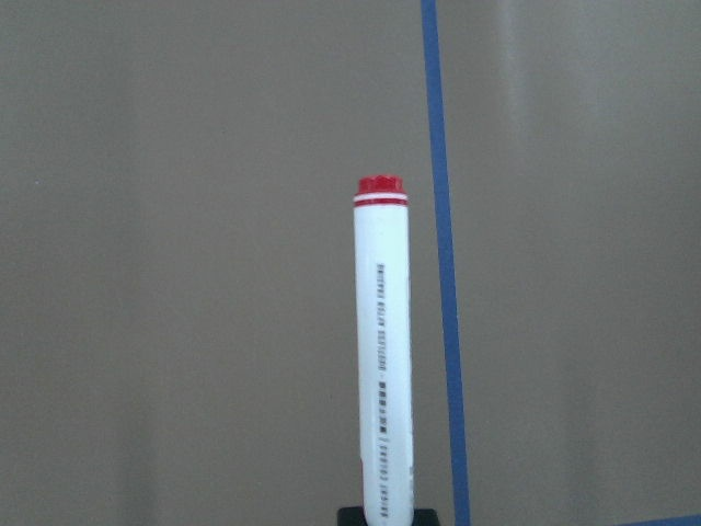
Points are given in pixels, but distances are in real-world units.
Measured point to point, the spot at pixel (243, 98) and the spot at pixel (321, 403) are 199 mm apart.
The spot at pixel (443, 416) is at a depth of 325 mm.
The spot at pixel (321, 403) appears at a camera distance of 316 mm.
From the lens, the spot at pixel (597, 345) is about 340 mm away.
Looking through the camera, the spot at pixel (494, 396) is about 329 mm away.
